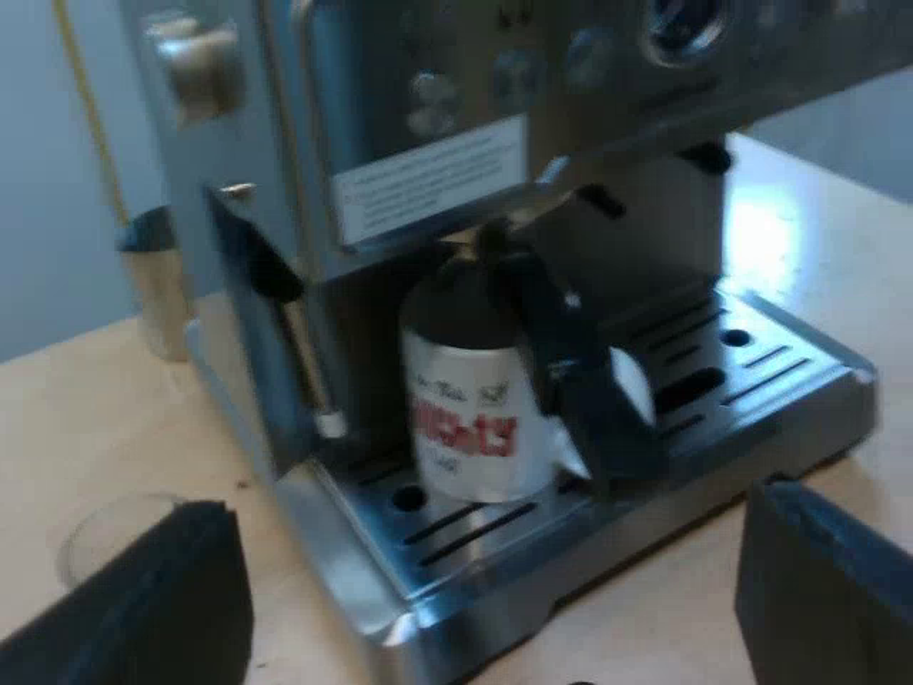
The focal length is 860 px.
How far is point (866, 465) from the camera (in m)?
0.504
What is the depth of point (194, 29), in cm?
29.5
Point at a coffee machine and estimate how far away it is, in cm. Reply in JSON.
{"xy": [340, 134], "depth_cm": 25.8}
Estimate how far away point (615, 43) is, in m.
0.294
